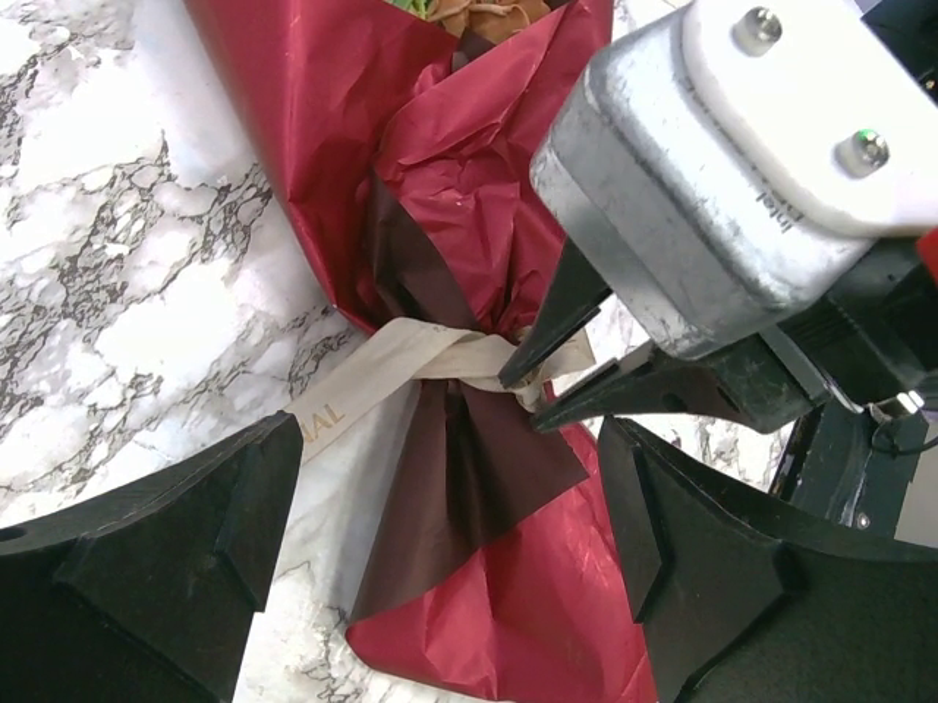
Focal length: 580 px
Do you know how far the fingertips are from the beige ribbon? About 0.099 m straight-line.
